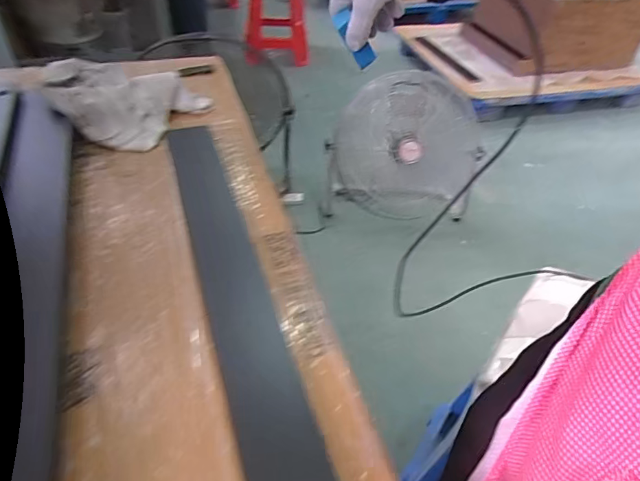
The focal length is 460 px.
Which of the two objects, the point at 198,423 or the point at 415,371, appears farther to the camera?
the point at 415,371

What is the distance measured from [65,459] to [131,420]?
48 millimetres

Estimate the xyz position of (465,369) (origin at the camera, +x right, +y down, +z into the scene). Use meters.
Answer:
(0.399, 0.354, 1.277)

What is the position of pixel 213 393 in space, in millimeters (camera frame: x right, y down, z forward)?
(-86, 123, 375)

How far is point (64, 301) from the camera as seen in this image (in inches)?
16.94

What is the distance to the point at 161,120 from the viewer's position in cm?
63.2

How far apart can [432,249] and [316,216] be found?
429 millimetres

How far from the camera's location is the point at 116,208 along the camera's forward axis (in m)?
0.52

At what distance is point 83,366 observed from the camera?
38.0 centimetres

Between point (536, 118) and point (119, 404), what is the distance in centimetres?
233.1

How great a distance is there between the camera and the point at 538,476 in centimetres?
31.9

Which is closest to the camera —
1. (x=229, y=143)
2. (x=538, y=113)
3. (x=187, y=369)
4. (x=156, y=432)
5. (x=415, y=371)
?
(x=156, y=432)

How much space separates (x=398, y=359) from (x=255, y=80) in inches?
39.59

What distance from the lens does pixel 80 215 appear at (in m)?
0.51

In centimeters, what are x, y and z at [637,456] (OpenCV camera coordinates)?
(18.6, 12.7, 27.2)

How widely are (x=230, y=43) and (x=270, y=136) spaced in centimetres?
41.1

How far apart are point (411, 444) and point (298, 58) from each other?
84.51 inches

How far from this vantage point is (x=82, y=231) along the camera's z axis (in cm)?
50.0

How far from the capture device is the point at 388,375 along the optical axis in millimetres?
1244

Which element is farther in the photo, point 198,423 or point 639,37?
point 639,37

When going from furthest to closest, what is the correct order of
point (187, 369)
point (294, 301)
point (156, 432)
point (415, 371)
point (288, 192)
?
point (288, 192) > point (415, 371) > point (294, 301) > point (187, 369) > point (156, 432)

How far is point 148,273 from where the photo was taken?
0.46m

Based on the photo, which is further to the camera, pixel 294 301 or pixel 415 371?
pixel 415 371
